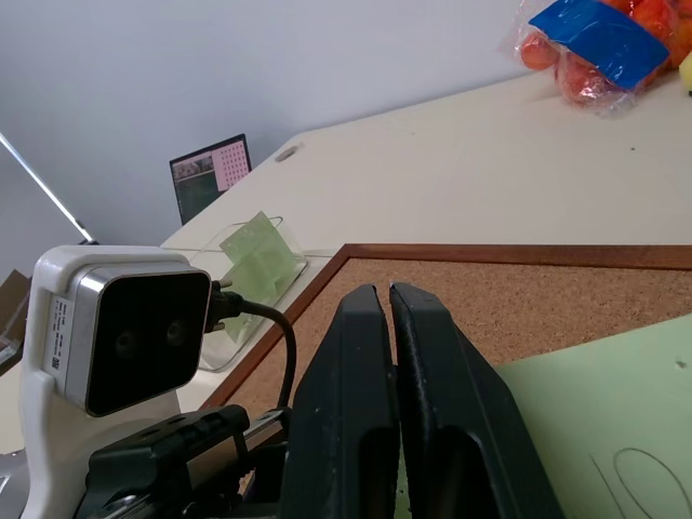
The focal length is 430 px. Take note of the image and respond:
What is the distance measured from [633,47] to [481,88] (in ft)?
0.762

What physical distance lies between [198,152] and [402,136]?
606 mm

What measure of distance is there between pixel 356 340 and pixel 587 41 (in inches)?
15.85

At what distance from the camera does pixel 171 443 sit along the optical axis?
11.7 centimetres

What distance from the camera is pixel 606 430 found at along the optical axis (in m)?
0.075

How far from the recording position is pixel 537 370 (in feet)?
0.274

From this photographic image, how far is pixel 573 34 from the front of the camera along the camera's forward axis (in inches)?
14.08

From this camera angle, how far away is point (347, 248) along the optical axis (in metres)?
0.378

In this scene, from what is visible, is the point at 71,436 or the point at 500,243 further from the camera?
the point at 500,243

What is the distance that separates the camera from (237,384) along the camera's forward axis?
0.978ft

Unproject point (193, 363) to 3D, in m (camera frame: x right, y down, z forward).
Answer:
(-0.052, 0.037, 0.149)

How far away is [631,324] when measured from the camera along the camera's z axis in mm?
197

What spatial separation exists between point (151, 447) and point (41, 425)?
0.035 metres

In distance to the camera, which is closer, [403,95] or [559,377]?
[559,377]

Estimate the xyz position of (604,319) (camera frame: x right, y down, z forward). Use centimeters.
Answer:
(12.9, 2.9, 20.6)

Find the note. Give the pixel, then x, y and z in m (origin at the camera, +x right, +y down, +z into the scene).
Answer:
(606, 433), at (0.047, 0.031, 0.075)

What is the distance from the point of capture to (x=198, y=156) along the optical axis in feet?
3.250

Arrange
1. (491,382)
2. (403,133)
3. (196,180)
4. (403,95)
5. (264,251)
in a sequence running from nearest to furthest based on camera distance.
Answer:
1. (491,382)
2. (264,251)
3. (403,133)
4. (403,95)
5. (196,180)
